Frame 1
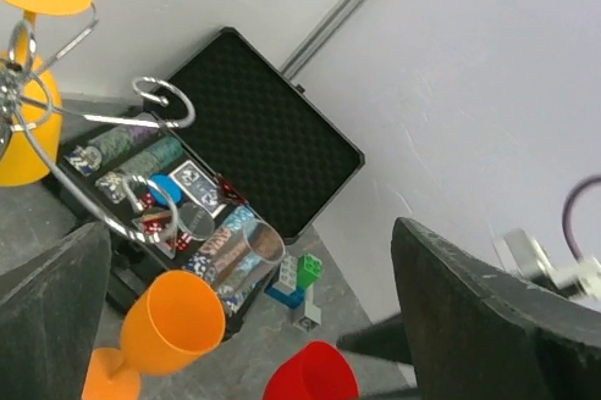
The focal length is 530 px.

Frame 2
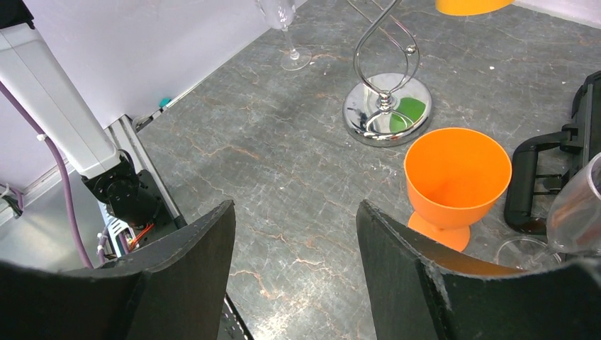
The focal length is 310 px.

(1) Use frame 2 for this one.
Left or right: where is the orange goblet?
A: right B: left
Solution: A
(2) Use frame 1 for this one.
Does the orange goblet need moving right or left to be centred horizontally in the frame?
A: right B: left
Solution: A
